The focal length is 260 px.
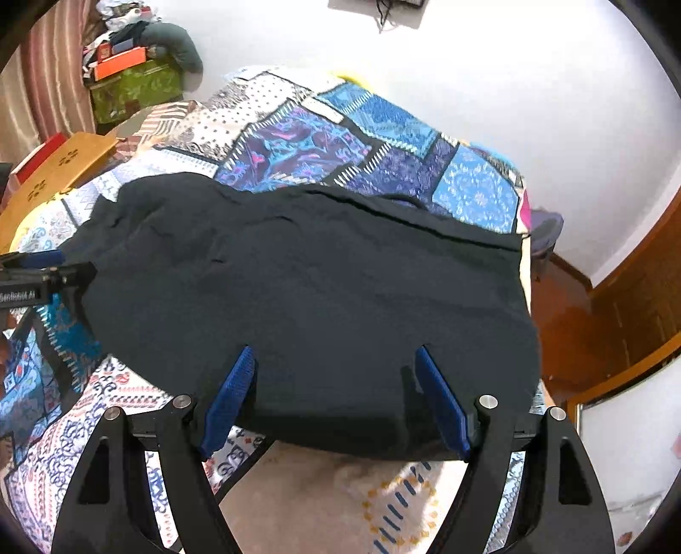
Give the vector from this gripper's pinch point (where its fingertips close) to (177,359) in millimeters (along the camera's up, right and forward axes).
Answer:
(-10, -95, 5)

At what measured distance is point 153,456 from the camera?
0.390ft

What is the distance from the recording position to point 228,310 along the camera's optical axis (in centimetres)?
14.9

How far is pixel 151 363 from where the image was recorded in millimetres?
135

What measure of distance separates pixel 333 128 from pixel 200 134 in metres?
0.23

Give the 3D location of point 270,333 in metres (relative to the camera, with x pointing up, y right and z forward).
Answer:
(-0.028, -0.033, 0.140)

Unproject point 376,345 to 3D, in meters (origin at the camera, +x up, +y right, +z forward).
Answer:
(-0.034, 0.024, 0.136)

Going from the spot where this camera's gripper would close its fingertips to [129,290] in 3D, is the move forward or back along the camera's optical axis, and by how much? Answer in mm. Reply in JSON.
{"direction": "forward", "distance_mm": 25}

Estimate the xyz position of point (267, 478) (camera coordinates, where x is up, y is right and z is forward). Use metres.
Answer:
(-0.122, -0.040, 0.127)

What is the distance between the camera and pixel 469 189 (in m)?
0.45

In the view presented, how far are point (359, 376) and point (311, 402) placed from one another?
0.03 m

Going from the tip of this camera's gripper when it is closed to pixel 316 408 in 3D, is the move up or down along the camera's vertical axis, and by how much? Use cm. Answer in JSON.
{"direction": "down", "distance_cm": 2.4}

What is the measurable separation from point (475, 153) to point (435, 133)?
105 millimetres

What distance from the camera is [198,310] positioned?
0.15 metres

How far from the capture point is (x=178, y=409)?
6.4 centimetres

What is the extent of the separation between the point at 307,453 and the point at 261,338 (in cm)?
8.2

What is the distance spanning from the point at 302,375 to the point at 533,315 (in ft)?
4.54

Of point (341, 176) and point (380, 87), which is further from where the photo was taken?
point (380, 87)

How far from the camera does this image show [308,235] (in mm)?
175

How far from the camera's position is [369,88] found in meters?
0.98

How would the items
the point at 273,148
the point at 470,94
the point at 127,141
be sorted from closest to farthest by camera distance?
the point at 273,148 < the point at 127,141 < the point at 470,94

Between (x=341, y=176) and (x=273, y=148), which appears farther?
(x=273, y=148)

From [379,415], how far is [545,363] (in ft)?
4.21

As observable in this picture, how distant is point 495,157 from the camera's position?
1.606 feet

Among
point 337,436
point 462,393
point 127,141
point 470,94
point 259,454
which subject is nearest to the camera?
point 462,393

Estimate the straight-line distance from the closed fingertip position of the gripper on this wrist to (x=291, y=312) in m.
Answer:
0.04

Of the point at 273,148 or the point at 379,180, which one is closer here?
the point at 273,148
